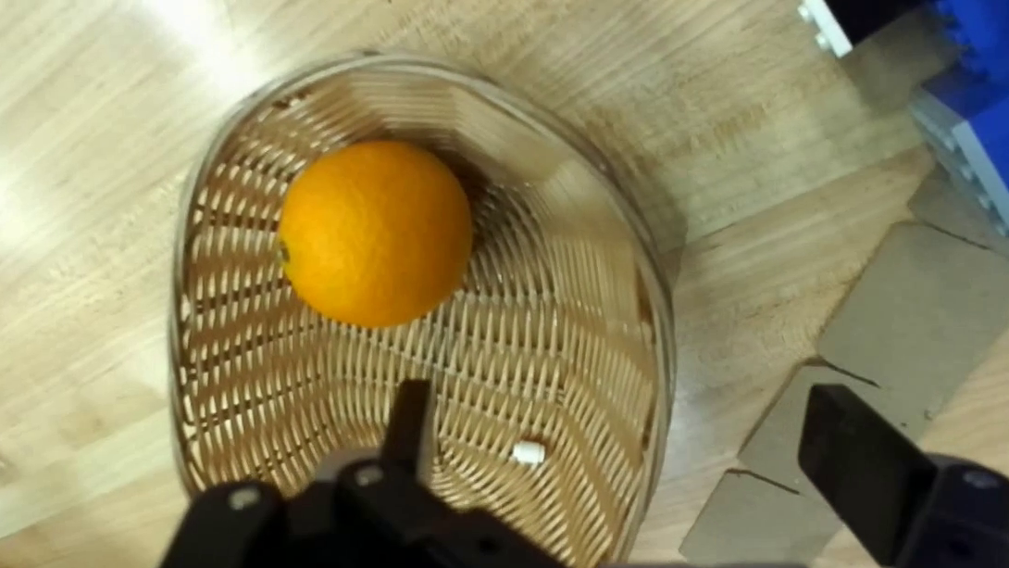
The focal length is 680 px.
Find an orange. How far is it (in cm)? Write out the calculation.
Pixel: (377, 228)
Opposite edges: (284, 246), (471, 221)
Span in pixels = sqrt((471 - 284)^2 + (246 - 221)^2) = 189 px
Actual span: about 5.5 cm
Distance = focal length * actual span / span in pixels = 680 * 5.5 / 189 = 19.8 cm
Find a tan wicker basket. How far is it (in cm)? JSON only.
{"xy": [541, 350], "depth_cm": 24.9}
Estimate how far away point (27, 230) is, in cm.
29.2
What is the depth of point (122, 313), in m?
0.299
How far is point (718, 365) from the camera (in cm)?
23.7
